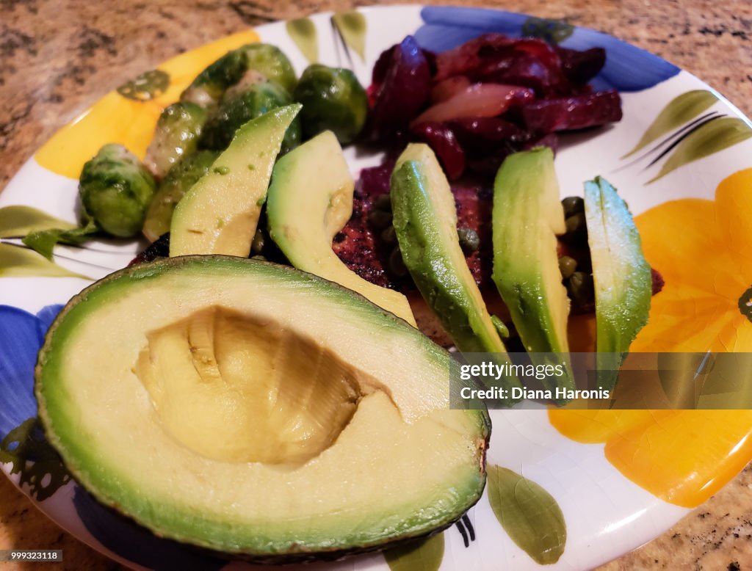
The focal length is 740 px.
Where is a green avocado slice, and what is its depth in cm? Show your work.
Location: (440, 252)
Endpoints: (404, 153), (510, 384)
Size in pixels = √((510 − 404)² + (384 − 153)²) = 254 px
True size ≈ 7.4 cm
Depth = focal length × true size ÷ size in pixels = 740 × 7.4 ÷ 254 = 21.6 cm
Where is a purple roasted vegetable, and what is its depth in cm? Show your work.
Location: (572, 112)
Endpoints: (522, 119), (620, 105)
Size in pixels = √((620 − 522)² + (119 − 105)²) = 99 px
True size ≈ 3.7 cm
Depth = focal length × true size ÷ size in pixels = 740 × 3.7 ÷ 99 = 27.7 cm
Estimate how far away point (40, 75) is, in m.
0.341
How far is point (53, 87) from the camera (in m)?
0.335
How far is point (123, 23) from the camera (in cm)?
36.8
